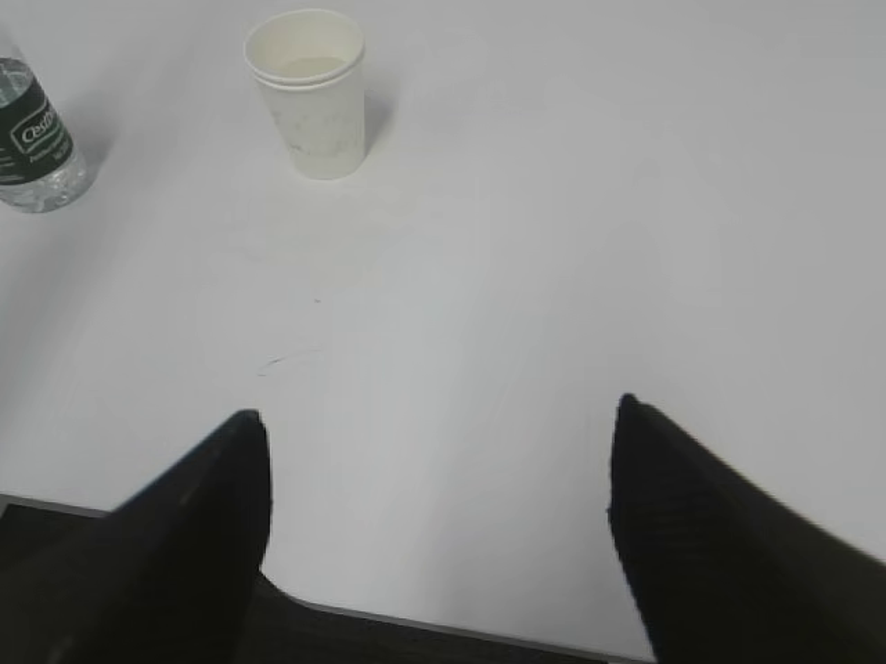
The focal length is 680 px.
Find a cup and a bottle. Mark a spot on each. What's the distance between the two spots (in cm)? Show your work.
Cup: pixel (302, 54), depth: about 44.6 cm
Bottle: pixel (44, 173), depth: about 44.2 cm
Gap in the image plane: about 18.3 cm
Depth gap = 44.6 - 44.2 = 0.4 cm
Total distance = sqrt(gap in the image plane^2 + depth gap^2) = sqrt(18.3^2 + 0.4^2) = 18.3 cm
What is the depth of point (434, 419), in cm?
36.7
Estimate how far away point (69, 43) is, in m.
0.575
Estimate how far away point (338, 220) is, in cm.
45.2
